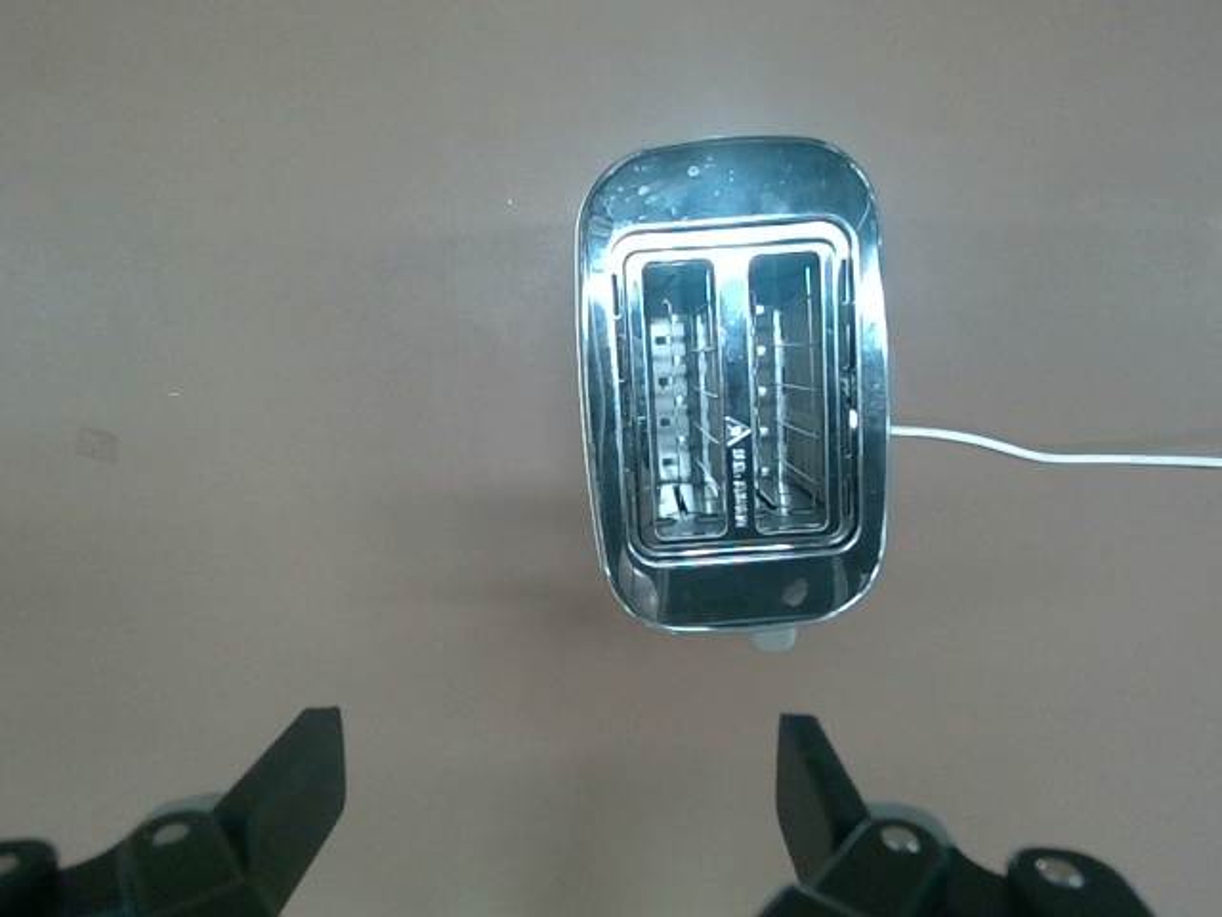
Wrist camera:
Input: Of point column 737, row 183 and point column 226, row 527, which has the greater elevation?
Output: point column 737, row 183
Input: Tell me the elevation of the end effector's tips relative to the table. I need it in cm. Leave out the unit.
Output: 40.2
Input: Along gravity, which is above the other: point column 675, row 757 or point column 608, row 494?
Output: point column 608, row 494
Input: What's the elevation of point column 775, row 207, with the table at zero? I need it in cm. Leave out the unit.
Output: 18.6
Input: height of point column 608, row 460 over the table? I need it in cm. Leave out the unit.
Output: 18.2
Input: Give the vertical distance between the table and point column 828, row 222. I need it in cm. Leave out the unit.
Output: 18.5
